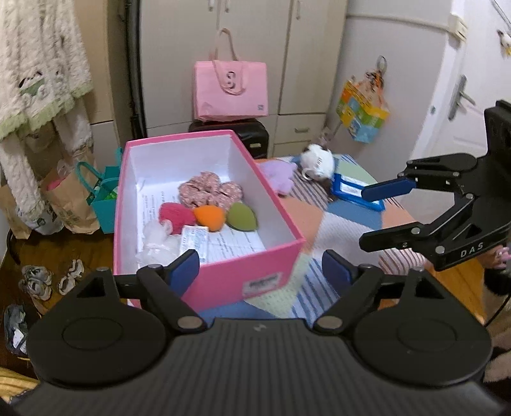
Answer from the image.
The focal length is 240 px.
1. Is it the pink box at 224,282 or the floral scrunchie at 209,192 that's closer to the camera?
The pink box
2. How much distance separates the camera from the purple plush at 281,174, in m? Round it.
0.49 metres
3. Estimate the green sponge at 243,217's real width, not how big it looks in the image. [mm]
48 millimetres
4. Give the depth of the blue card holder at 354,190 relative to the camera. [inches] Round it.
19 inches
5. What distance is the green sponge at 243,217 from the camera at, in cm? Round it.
39 centimetres
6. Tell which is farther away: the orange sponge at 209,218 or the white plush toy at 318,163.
The white plush toy
